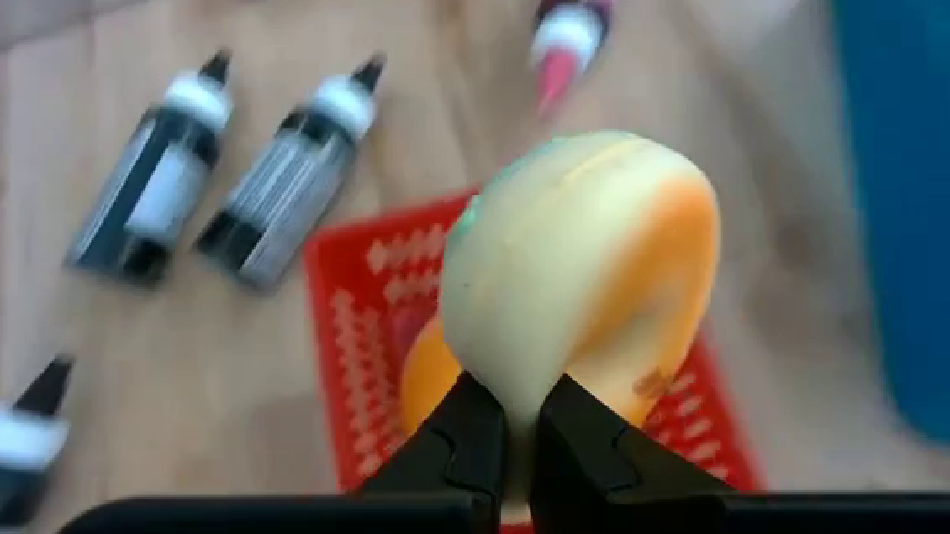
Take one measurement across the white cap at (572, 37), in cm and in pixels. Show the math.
True size ≈ 2.9 cm
Edges: (537, 32), (600, 41)
Size in pixels = √((600 − 537)² + (41 − 32)²) = 64 px
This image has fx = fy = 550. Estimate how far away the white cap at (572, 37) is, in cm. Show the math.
Depth = focal length × true size / size in pixels = 550 × 2.9 / 64 = 24.9 cm
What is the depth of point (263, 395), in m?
0.239
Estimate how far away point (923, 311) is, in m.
0.185
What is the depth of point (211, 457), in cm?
22.9
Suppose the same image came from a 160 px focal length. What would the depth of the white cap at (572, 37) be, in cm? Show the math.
Depth = focal length × true size / size in pixels = 160 × 2.9 / 64 = 7.2 cm
